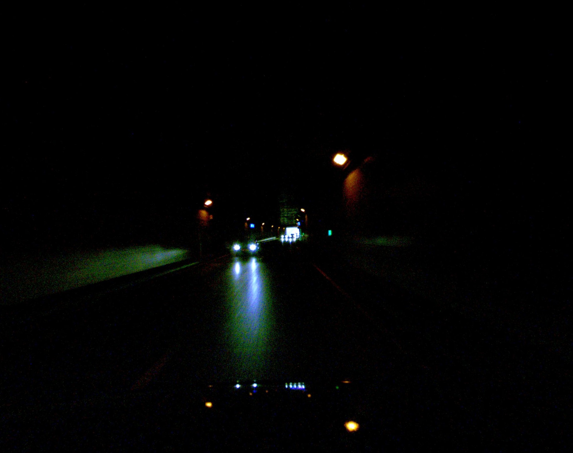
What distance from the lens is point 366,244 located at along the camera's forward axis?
30.1 ft

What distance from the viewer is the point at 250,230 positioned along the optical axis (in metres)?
48.4

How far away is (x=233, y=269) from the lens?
561 inches

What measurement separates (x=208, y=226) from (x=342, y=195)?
1379 cm

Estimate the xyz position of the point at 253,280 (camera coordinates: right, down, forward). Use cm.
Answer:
(-121, 202, 1045)

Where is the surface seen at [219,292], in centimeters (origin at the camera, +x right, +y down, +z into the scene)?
(-201, 199, 845)

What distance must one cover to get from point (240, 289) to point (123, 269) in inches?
200

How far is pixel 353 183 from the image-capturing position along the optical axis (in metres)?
10.6

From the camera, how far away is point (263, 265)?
1535cm

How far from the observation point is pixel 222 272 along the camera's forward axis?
43.5 ft

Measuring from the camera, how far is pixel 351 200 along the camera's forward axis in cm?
1096

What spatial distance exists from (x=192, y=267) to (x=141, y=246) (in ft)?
12.9

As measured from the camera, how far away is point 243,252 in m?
21.9

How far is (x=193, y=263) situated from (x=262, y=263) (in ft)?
13.0

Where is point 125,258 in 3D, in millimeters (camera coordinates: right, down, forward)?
(-6259, 1243, 10904)

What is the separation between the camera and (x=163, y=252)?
14328mm

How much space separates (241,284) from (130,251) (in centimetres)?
494
